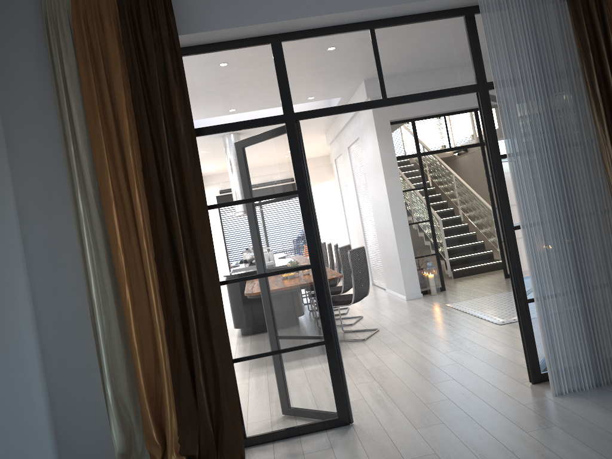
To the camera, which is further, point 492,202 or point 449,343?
point 492,202

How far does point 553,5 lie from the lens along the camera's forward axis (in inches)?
139

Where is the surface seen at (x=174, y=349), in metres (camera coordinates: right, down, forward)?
(-0.79, 0.81, 3.18)

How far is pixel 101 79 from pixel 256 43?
1036mm

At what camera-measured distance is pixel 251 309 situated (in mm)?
3553

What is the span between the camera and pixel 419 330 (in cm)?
591

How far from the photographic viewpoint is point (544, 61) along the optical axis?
3.52 m

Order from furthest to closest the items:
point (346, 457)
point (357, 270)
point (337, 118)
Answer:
point (337, 118), point (357, 270), point (346, 457)

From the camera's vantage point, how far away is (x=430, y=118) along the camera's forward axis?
822cm

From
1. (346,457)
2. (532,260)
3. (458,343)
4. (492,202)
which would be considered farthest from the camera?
(492,202)

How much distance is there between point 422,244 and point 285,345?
4.99 metres

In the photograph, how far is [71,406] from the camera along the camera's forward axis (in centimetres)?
321

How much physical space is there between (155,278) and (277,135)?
4.07ft

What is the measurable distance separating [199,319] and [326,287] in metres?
0.88

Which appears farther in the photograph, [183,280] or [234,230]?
[234,230]

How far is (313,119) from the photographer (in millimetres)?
10239

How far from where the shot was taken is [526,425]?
3.11m

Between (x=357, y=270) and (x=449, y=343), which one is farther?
(x=357, y=270)

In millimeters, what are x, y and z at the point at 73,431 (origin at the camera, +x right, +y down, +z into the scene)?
(-1406, 1305, 3208)

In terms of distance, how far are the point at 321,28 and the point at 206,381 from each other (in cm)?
243

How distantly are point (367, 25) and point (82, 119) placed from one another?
1.99 m

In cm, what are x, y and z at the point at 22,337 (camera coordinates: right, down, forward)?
(-160, 69, 300)

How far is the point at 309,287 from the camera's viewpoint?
359 cm
